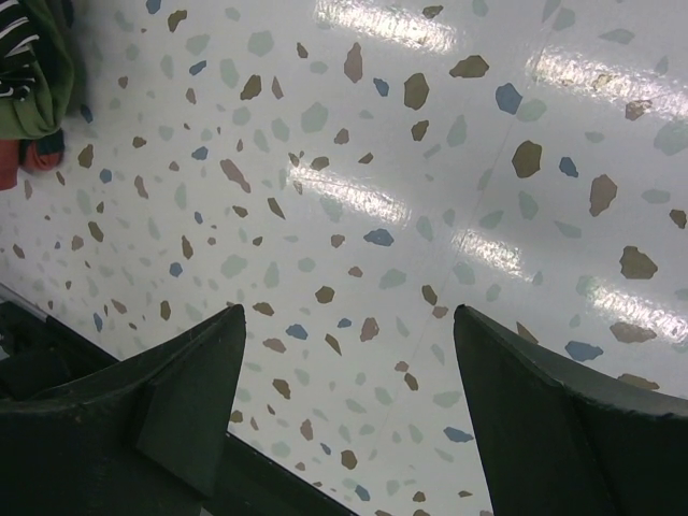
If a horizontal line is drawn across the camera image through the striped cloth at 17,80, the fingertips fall below it.
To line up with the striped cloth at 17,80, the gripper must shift left.
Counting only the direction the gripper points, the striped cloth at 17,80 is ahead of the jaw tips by 19.3 cm.
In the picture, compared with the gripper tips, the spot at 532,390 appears lower.
